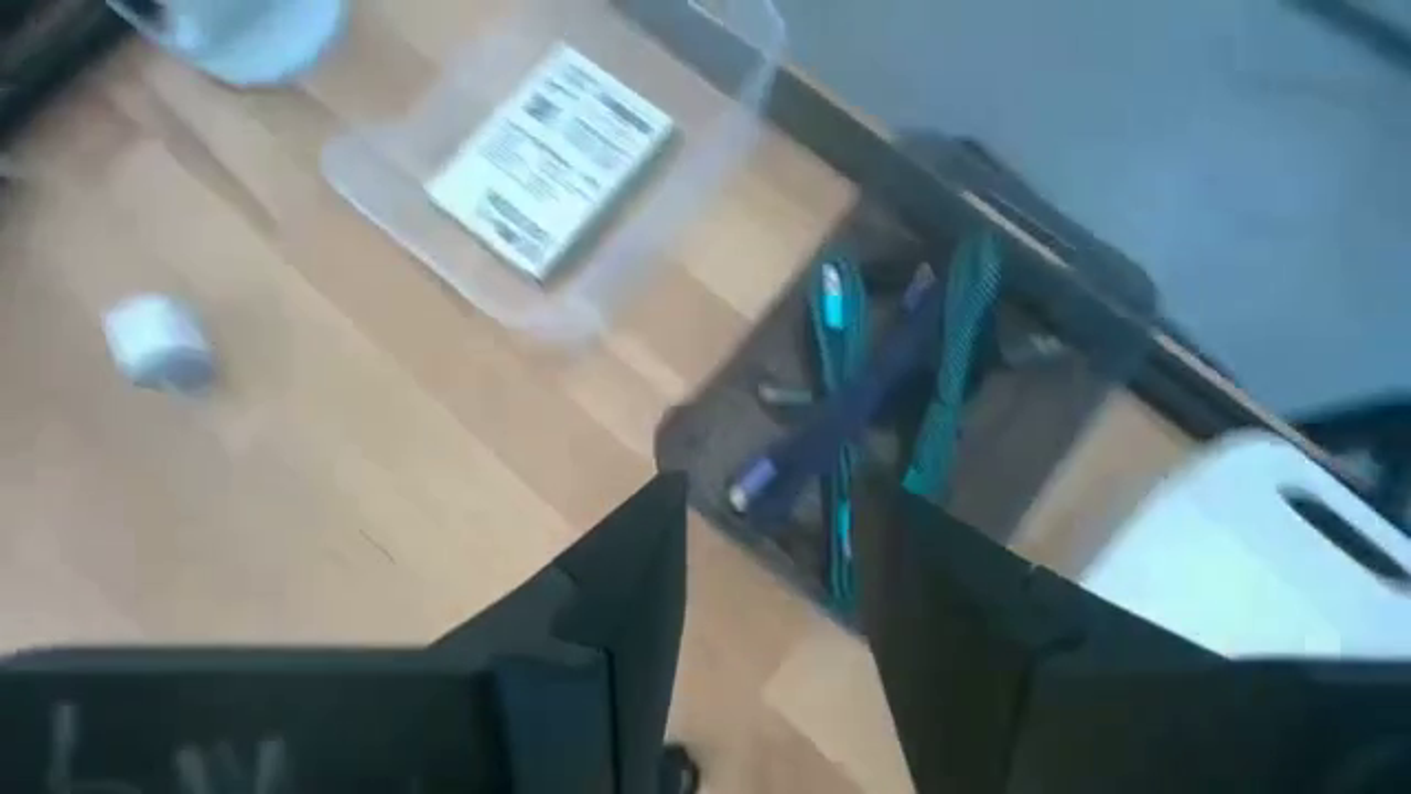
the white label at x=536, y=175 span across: 0.112 metres
